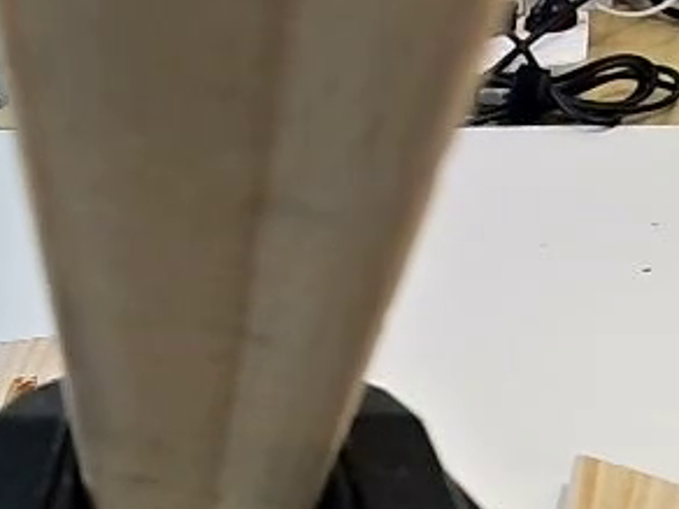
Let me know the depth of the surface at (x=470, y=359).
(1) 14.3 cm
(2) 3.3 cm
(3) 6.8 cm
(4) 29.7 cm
(4) 29.7 cm

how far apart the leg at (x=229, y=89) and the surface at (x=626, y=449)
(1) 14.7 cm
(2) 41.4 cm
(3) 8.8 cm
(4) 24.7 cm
(4) 24.7 cm

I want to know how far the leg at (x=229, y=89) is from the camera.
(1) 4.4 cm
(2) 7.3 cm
(1) 4.4 cm

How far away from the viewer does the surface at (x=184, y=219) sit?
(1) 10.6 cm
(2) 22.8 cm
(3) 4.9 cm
(3) 4.9 cm

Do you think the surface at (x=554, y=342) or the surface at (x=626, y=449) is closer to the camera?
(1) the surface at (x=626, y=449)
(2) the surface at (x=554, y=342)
(1) the surface at (x=626, y=449)

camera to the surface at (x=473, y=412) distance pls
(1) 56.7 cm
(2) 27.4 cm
(2) 27.4 cm

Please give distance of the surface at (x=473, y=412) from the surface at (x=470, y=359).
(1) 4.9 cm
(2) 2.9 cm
(2) 2.9 cm

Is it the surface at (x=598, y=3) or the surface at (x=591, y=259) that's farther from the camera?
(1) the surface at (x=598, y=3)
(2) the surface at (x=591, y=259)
(1) the surface at (x=598, y=3)

